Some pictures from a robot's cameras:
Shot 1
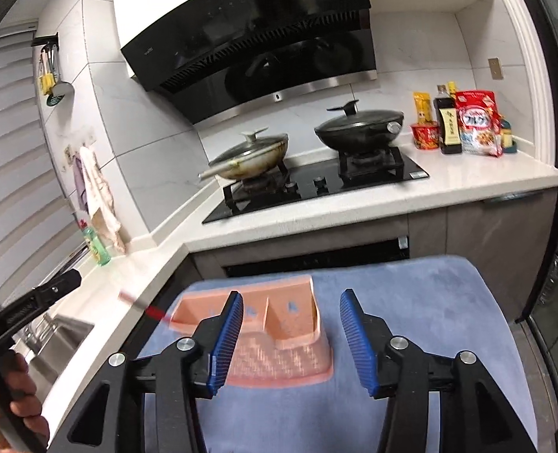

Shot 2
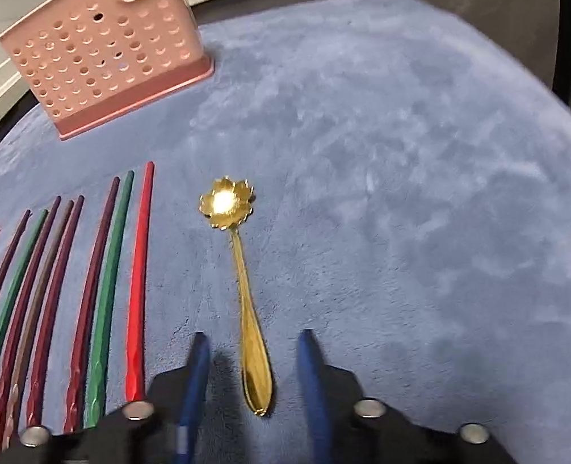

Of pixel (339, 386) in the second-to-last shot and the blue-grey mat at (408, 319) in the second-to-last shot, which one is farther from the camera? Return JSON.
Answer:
{"value": "blue-grey mat at (408, 319) in the second-to-last shot"}
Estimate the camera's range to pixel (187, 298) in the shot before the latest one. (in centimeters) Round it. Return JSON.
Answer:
{"value_cm": 31}
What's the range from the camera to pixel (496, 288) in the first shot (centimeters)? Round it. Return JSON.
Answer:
{"value_cm": 62}
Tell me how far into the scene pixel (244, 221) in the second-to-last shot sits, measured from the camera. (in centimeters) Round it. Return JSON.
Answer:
{"value_cm": 74}
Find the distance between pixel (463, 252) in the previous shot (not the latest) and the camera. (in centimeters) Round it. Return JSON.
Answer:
{"value_cm": 59}
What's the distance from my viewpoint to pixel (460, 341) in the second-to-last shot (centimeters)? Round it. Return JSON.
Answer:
{"value_cm": 25}
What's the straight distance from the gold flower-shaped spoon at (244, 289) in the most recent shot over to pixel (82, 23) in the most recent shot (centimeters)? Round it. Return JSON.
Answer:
{"value_cm": 28}
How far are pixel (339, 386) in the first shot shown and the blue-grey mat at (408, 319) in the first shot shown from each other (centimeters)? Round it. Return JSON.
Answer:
{"value_cm": 15}
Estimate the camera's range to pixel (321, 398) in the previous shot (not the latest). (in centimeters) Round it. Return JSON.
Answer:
{"value_cm": 26}
